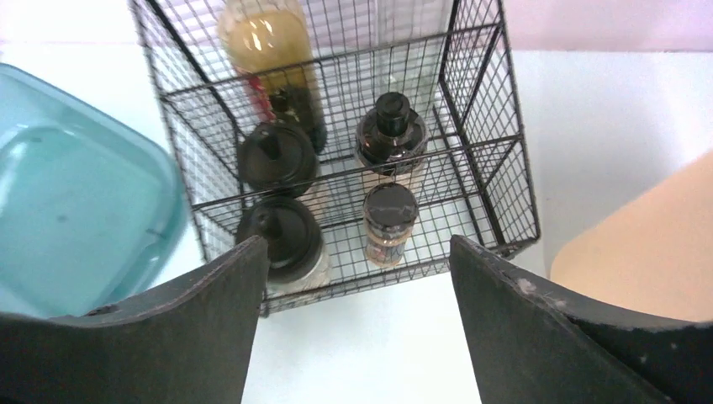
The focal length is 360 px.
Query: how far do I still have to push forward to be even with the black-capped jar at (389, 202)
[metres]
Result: about 0.092 metres
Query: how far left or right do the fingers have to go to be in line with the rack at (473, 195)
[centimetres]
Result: 12.7 centimetres to the right
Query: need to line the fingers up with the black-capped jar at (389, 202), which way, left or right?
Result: right
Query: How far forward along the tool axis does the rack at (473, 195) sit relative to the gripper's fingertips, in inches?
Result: about 7.0 inches
